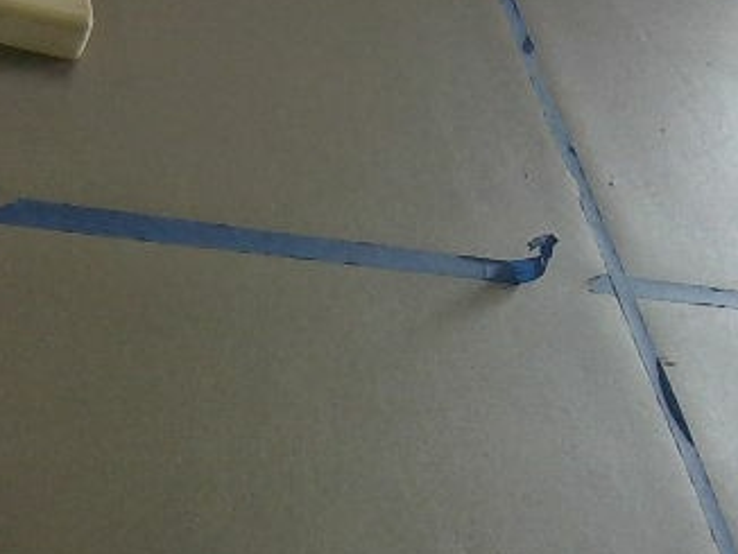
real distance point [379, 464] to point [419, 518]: 2.1 centimeters.
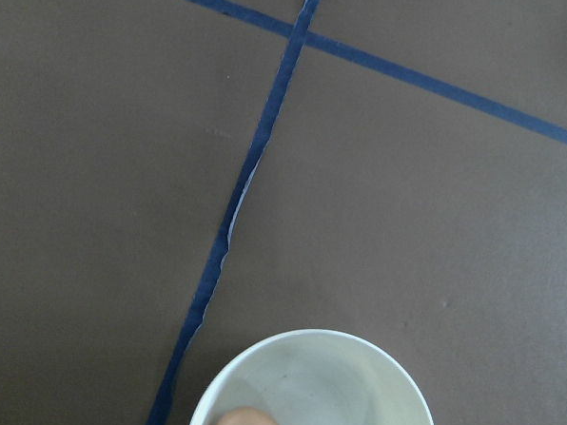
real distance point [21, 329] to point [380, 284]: 20.9 centimeters.
